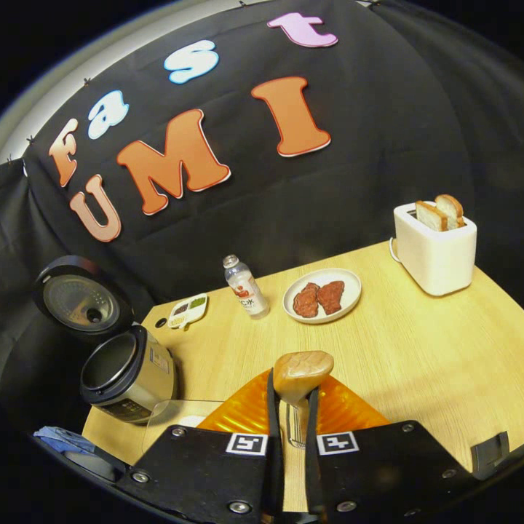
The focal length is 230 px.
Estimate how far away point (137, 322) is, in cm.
106.7
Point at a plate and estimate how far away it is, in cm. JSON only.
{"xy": [321, 277], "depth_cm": 64.5}
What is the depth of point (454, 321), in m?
0.346
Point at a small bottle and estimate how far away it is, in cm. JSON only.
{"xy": [237, 274], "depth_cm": 54.2}
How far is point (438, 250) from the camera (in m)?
0.351
